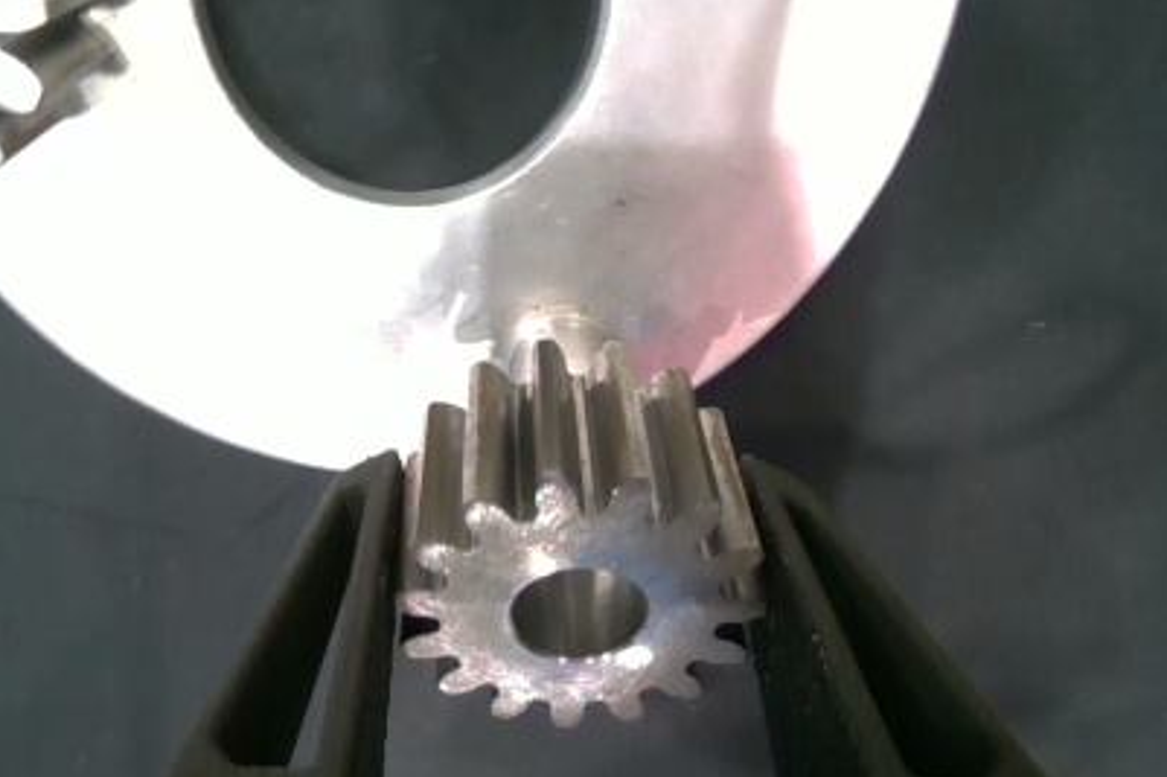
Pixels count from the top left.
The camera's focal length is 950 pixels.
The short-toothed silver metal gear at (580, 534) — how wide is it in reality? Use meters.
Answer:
Around 0.039 meters
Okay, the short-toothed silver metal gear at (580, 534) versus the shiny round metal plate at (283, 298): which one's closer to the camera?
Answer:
The short-toothed silver metal gear
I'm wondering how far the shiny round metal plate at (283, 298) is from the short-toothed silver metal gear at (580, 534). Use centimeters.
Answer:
Around 6.1 centimeters
